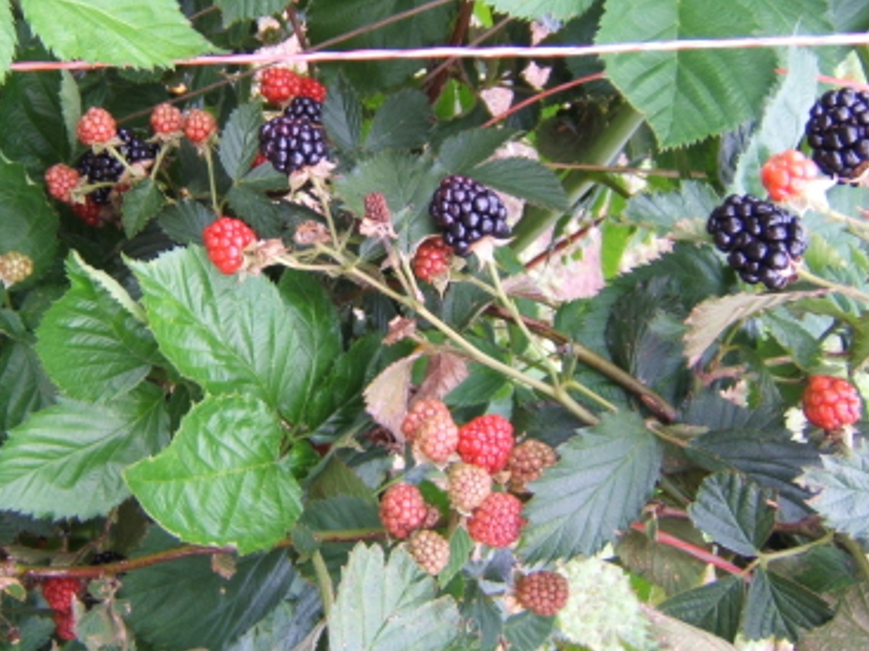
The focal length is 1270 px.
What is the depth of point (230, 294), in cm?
31.9
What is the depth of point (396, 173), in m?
0.330
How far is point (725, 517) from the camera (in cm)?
30.2
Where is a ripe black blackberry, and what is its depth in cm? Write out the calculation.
Pixel: (758, 240)
Opposite edges: (718, 207), (796, 271)
Size in the image = sqrt((796 - 718)^2 + (271 - 207)^2) = 101 px
Physical size ≈ 2.3 cm
Depth = focal length * physical size / size in the image = 1270 * 2.3 / 101 = 28.9 cm
